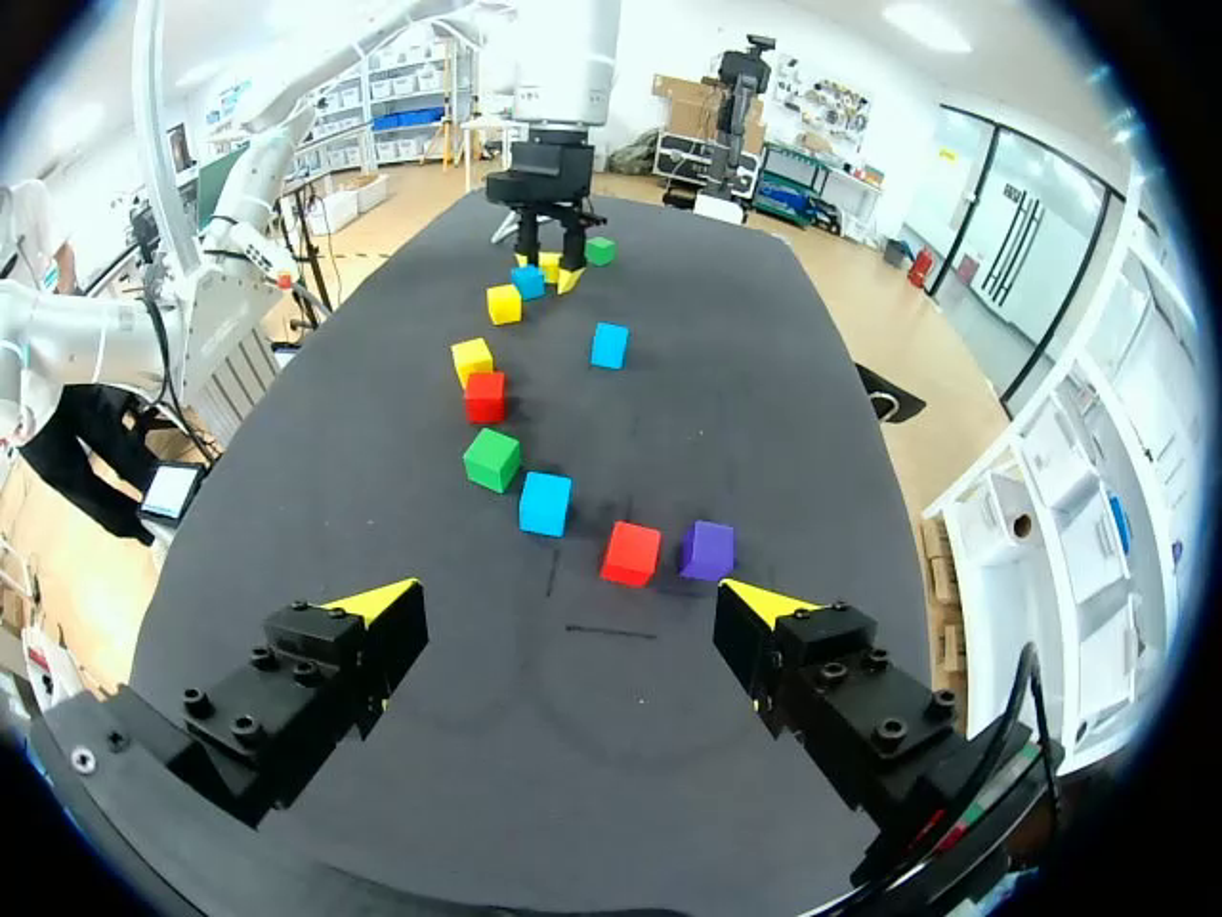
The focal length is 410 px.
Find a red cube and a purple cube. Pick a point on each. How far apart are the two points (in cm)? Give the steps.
Red cube: pixel (631, 551), depth ≈ 23.9 cm
Purple cube: pixel (707, 547), depth ≈ 24.4 cm
Offset in the image plane ≈ 5.0 cm
Depth offset = 24.4 − 23.9 = 0.5 cm
Total distance = √(offset in the image plane² + depth offset²) = √(5.0² + 0.5²) = 5.0 cm
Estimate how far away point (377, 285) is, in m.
0.462
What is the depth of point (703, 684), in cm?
21.3
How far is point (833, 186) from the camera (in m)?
2.852
